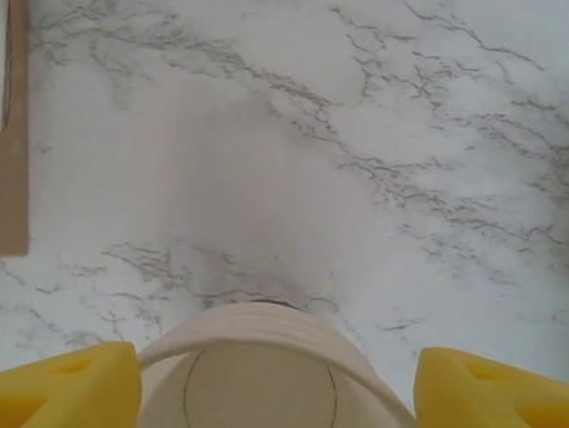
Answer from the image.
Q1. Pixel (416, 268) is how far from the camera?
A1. Roughly 26.9 centimeters.

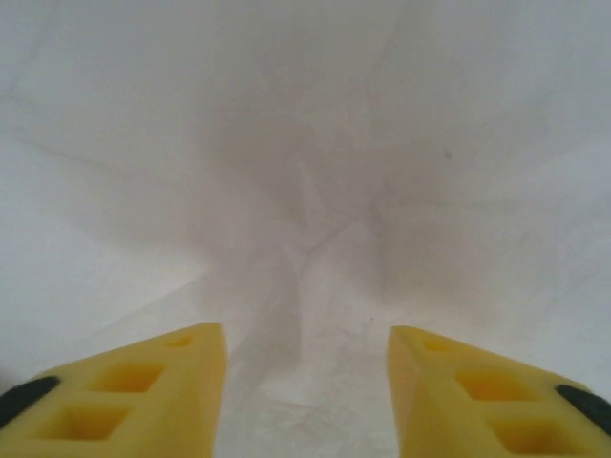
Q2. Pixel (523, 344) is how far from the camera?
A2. Roughly 10.4 centimeters.

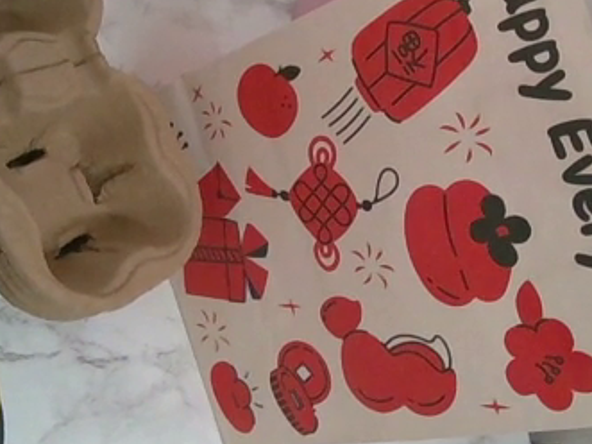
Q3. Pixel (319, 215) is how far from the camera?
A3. Roughly 34.2 centimeters.

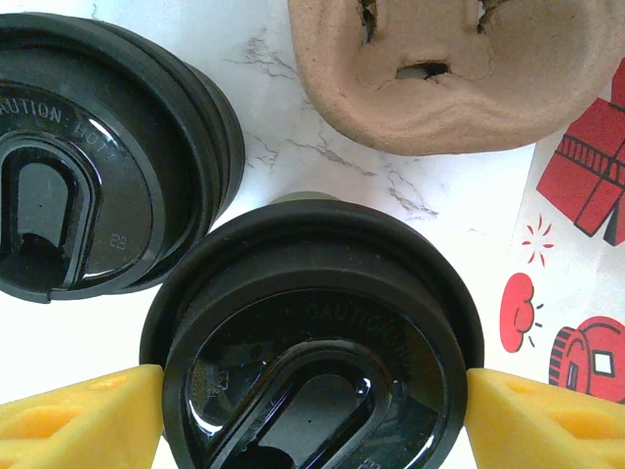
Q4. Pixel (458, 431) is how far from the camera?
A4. Roughly 8.9 centimeters.

